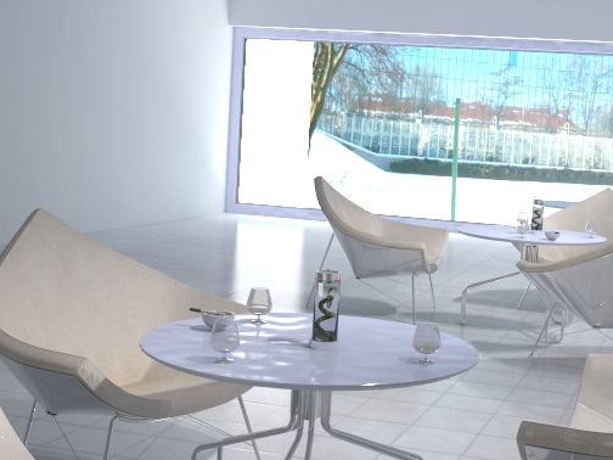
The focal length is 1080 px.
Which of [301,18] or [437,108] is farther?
[437,108]

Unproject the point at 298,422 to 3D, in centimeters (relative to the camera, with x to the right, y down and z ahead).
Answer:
(-2, 47, 265)

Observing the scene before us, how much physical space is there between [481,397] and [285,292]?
2545 mm

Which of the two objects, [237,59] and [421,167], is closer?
[237,59]

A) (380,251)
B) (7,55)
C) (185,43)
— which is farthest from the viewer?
(185,43)

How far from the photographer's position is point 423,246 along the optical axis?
5.66 meters

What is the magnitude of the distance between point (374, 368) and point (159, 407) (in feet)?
2.42

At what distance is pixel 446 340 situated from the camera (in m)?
2.79

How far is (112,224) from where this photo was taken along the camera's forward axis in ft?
32.0

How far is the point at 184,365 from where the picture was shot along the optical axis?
2396 mm

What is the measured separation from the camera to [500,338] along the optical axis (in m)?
5.57

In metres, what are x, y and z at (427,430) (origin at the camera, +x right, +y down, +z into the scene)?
(0.43, 0.72, 3.85)

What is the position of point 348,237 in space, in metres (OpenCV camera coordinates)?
(0.23, 0.04, 5.80)

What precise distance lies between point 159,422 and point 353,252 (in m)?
2.23

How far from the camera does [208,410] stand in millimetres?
4013

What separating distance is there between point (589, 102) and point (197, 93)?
439cm

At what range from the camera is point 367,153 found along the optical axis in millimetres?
12970

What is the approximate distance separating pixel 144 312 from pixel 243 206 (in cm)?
833

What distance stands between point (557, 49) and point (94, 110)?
14.7ft

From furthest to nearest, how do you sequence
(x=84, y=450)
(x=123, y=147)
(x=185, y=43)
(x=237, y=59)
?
(x=237, y=59) → (x=185, y=43) → (x=123, y=147) → (x=84, y=450)

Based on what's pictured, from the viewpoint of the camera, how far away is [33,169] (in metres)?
8.61

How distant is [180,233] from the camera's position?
9.70 metres
